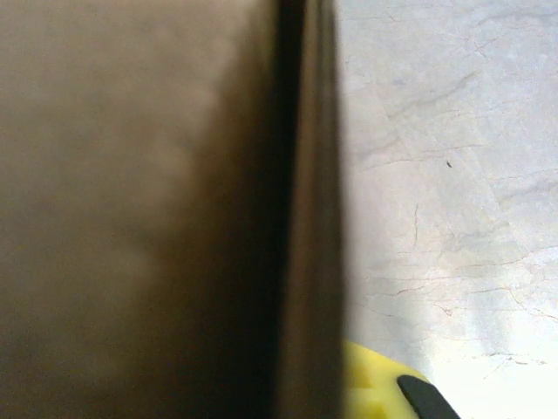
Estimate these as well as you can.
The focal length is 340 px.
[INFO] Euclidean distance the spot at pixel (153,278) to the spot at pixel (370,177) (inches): 8.6
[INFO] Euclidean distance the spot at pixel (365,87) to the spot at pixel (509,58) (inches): 5.7
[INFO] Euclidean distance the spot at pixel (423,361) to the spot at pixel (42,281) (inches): 13.3
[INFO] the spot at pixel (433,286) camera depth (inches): 13.3
